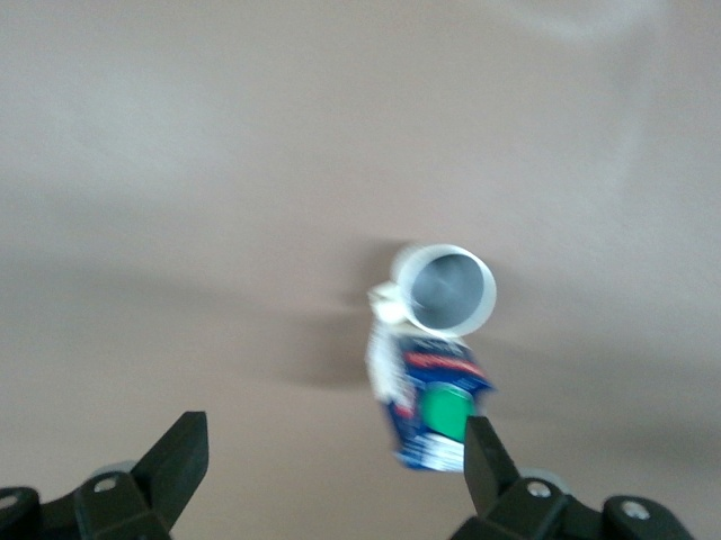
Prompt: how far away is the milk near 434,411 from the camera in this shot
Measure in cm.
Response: 32.6

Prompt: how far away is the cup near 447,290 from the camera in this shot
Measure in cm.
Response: 50.0

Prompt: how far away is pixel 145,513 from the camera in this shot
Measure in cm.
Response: 8.8

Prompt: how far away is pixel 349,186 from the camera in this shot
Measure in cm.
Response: 47.6

